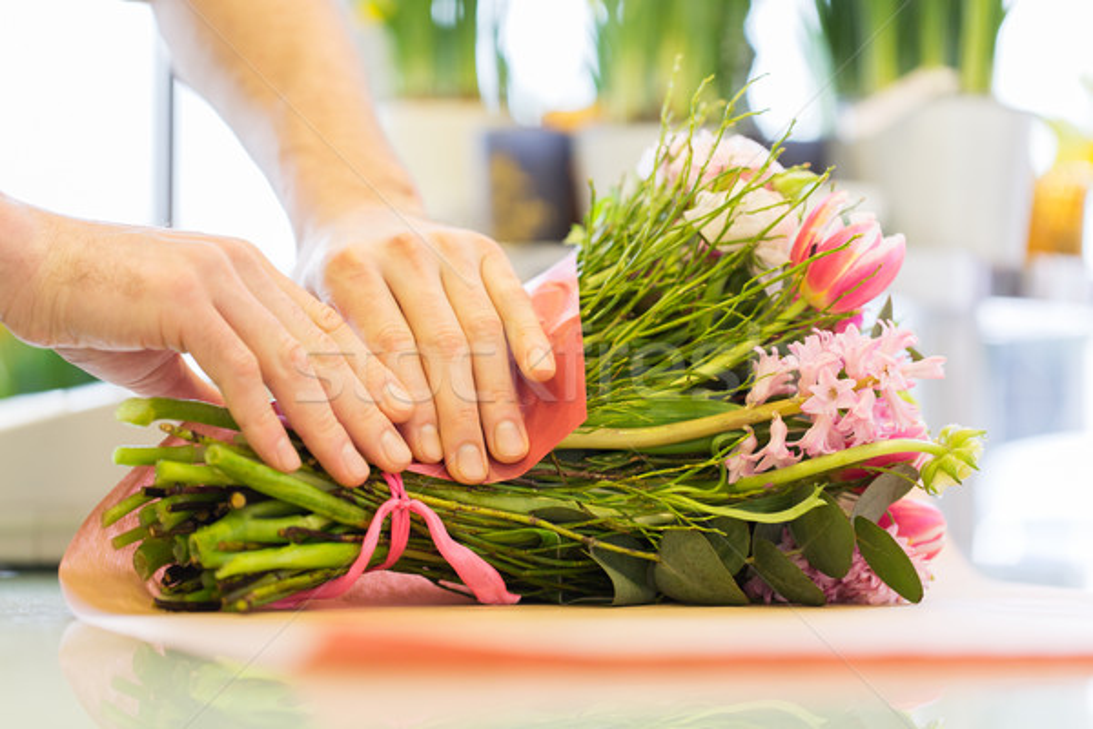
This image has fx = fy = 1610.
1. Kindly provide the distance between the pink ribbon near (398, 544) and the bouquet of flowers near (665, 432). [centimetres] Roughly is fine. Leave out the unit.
14
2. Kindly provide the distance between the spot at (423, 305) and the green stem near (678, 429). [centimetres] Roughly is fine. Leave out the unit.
14
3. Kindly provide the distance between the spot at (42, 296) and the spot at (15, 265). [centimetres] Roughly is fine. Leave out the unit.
2
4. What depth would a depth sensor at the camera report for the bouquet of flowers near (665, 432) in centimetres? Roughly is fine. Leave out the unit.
79
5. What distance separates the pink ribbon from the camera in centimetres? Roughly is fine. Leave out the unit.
76
